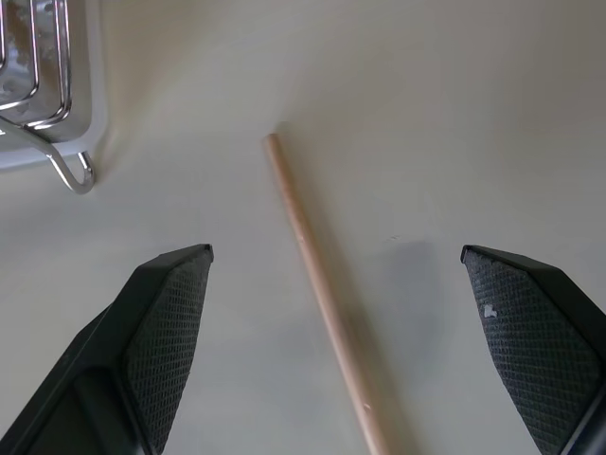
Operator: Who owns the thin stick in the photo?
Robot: I can't tell from the photo who owns it.
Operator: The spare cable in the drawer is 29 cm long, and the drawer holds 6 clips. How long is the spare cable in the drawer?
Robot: The spare cable is 29 cm long.
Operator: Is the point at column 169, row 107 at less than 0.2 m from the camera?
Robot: Yes
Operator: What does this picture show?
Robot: A thin light-brown stick lies on a pale surface between two dark gripper fingers, with part of a metal wire rack at the top left.
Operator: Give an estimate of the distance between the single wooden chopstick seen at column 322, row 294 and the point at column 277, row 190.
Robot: About 0.038 m.
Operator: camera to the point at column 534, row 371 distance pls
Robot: I'd say 0.072 m.
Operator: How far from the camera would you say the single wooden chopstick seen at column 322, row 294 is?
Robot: Looks like 0.119 m.
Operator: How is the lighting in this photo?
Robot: The lighting is soft and fairly dim, with gentle shadows on the surface.
